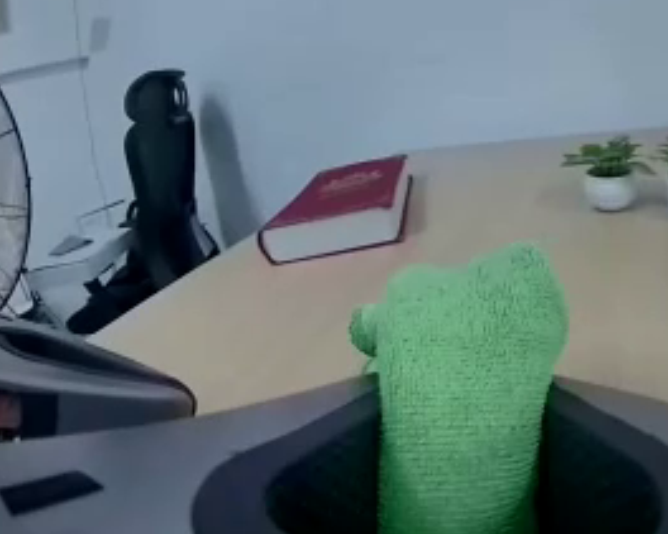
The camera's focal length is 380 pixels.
[request] which is nearer, the spot at pixel (633, 454) or the spot at pixel (600, 327)
A) the spot at pixel (633, 454)
B) the spot at pixel (600, 327)
[reply] A)
[request] What's the range from the camera to the spot at pixel (120, 158)?
A) 160.8 inches
B) 21.2 inches
C) 81.9 inches
D) 41.7 inches
[reply] C)
[request] Which of the spot at pixel (352, 231) or the spot at pixel (175, 102) is the shorter distance from the camera?
A) the spot at pixel (175, 102)
B) the spot at pixel (352, 231)
[reply] B)
[request] Camera-to-spot at pixel (507, 461) range?
A) 3.2 inches
B) 1.9 inches
[reply] A)
